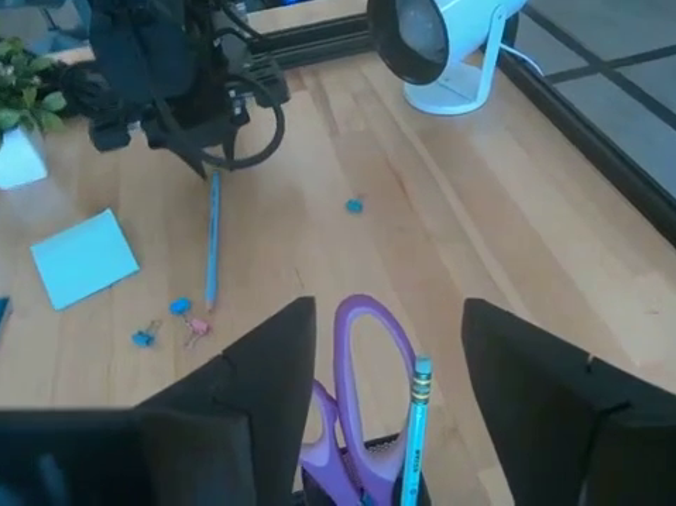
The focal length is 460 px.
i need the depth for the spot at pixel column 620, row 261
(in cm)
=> 38.3
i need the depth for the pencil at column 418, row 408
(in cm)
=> 19.4
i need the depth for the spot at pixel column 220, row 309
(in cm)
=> 38.9
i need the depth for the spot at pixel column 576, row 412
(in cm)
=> 6.3
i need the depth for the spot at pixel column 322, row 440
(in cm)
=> 20.5
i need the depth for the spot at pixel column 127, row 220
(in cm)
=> 46.4
